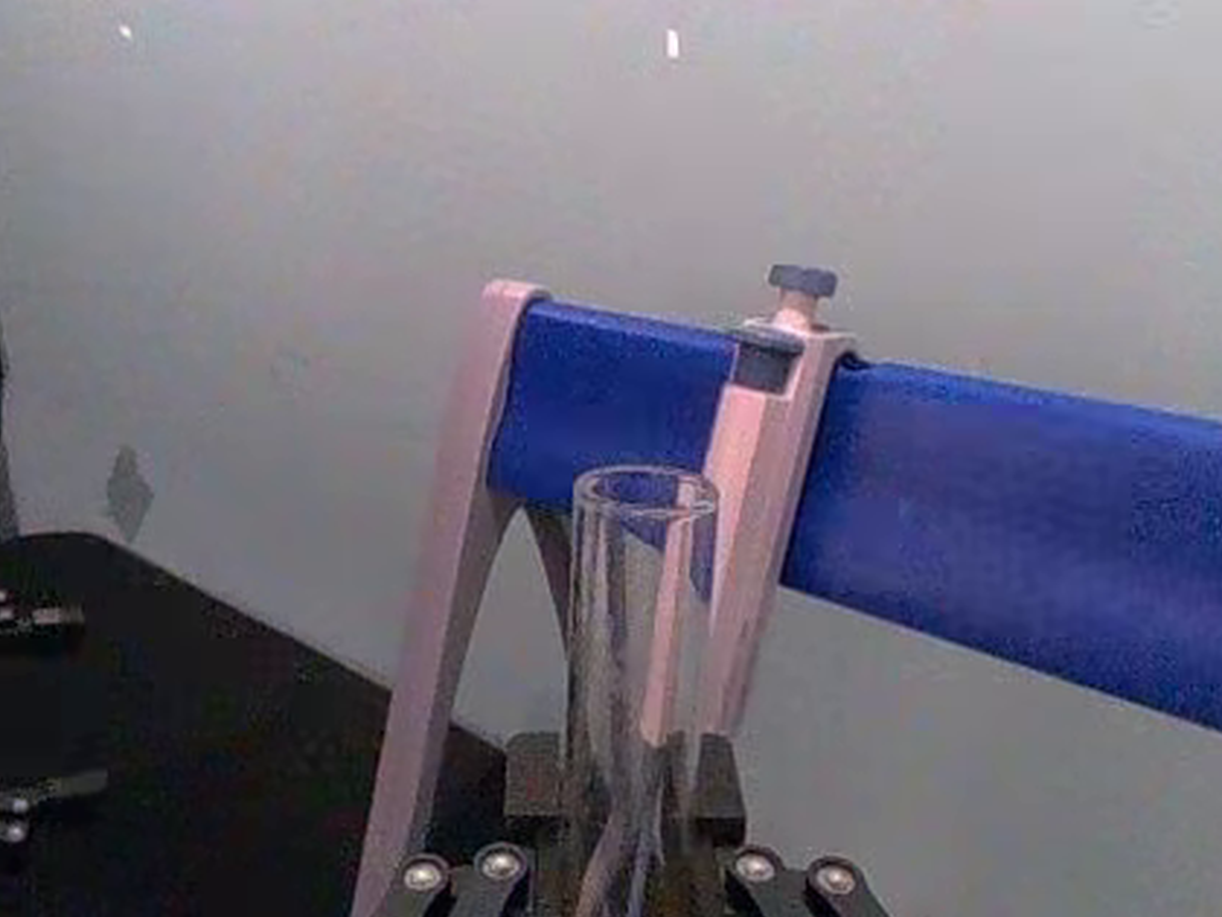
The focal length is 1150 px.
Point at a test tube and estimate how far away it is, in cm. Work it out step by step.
Position in the image: (621, 601)
Edges: (566, 730), (697, 736)
Apparent span = √((697 - 566)² + (736 - 730)²) = 131 px
Actual span ≈ 1.6 cm
Distance = focal length × actual span / apparent span = 1150 × 1.6 / 131 = 14.0 cm
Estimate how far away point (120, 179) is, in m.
0.79
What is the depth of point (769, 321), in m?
0.32
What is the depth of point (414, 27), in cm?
57.1
